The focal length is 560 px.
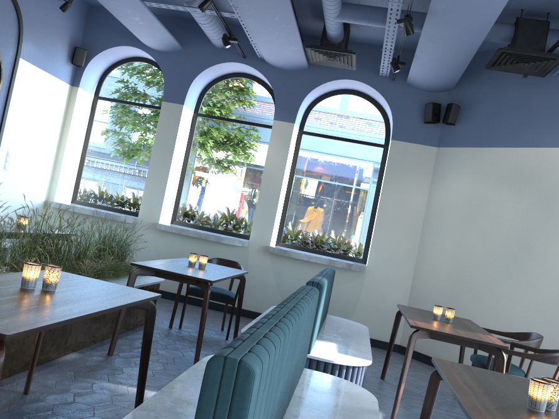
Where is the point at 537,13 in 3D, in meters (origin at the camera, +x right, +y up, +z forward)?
(2.61, 1.98, 5.67)

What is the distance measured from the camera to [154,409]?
7.36 feet

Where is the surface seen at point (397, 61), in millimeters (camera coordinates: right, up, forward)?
(1361, 1712, 6472)

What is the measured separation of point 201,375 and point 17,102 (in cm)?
541

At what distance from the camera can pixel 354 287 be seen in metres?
7.28

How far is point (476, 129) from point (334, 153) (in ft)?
6.46

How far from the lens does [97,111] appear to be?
27.7ft

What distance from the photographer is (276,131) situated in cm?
754

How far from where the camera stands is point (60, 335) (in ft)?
13.2

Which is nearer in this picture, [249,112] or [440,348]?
[440,348]

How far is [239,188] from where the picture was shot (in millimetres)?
8075

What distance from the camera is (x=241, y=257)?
751 centimetres

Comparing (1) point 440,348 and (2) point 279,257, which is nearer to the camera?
(1) point 440,348

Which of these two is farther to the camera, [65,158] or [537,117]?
[65,158]

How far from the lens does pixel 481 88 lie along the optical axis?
686 cm

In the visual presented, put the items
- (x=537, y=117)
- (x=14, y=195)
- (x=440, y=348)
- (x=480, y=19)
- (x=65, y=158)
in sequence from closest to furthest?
(x=480, y=19), (x=537, y=117), (x=440, y=348), (x=14, y=195), (x=65, y=158)

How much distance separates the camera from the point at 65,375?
12.3 ft

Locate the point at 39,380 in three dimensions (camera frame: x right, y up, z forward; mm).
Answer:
(-1541, -1100, 3564)

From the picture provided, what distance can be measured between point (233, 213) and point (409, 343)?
4.35 m

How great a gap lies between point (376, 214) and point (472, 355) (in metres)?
2.75

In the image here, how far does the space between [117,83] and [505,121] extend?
552cm

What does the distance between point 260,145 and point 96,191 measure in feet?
8.50

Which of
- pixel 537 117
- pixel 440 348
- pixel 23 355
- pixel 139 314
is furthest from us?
pixel 440 348
